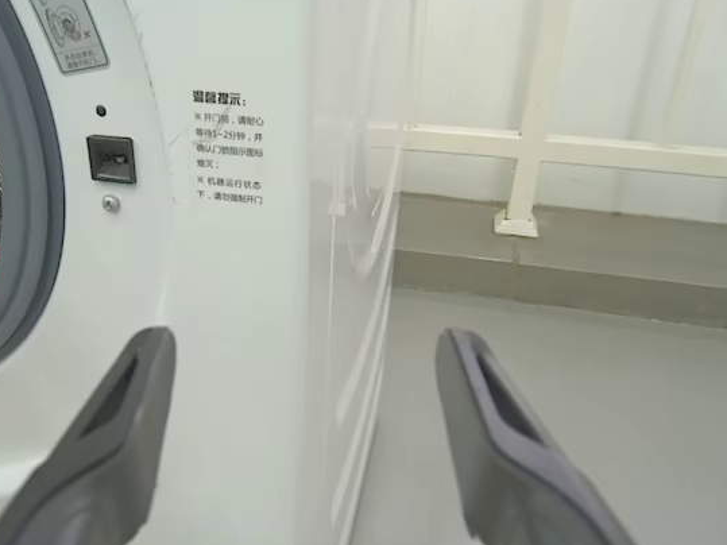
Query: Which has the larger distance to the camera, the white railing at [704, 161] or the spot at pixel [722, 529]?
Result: The white railing at [704, 161], it's more distant.
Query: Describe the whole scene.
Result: The front and side of a white appliance that looks like a front-loading washing machine fill the left half, with its round opening partly in view and Chinese text printed on the front. On the right is a grey floor with a raised ledge and a cream-white railing in front of a pale wall. Two grey gripper fingers reach in from the bottom of the view.
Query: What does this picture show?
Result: It shows a gripper in front of the edge of a white washing machine, beside a grey floor and a white railing.
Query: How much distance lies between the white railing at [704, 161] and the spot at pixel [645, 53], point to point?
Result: Roughly 7.4 in.
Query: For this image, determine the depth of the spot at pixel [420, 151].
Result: Approximately 44.9 in.
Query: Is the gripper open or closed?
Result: Open.
